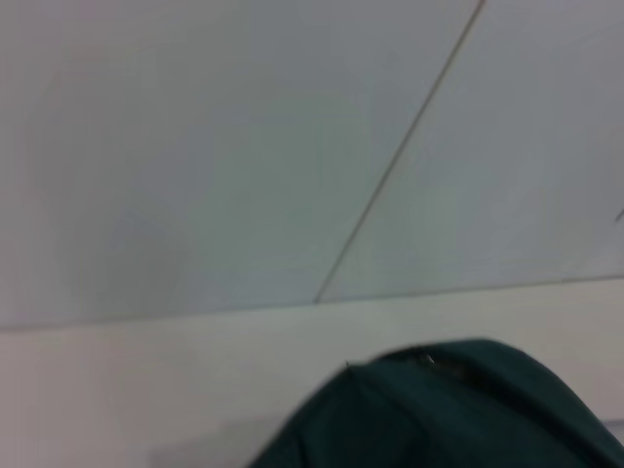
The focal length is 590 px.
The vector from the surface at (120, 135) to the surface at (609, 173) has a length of 49 cm.
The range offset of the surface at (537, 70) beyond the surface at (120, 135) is 11 cm.
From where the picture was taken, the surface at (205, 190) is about 40 cm away.
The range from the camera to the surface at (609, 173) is 61 cm.
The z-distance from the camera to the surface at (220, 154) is 38 cm.
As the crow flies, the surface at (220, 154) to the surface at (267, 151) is 3 cm.
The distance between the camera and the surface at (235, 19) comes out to 32 cm.
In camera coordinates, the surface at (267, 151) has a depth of 40 cm.
